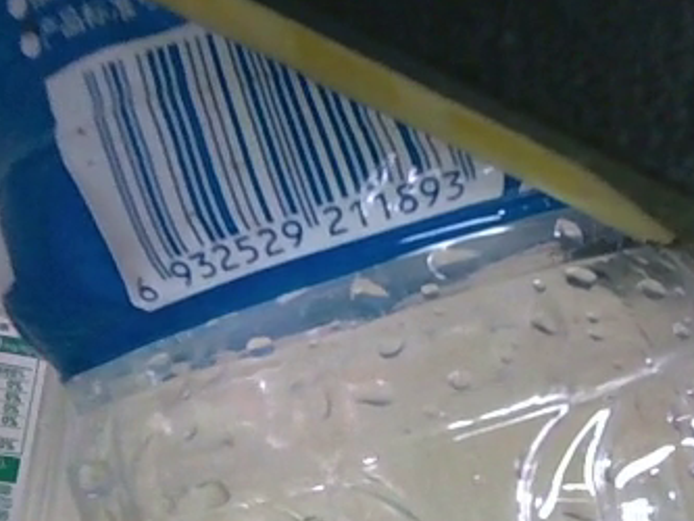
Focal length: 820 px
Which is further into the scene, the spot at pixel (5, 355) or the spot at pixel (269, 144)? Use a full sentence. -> For the spot at pixel (5, 355) versus the spot at pixel (269, 144), the deeper object is the spot at pixel (5, 355).
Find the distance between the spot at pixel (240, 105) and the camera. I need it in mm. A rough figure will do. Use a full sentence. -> The spot at pixel (240, 105) has a depth from the camera of 64 millimetres.
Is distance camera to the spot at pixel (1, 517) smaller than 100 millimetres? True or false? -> false
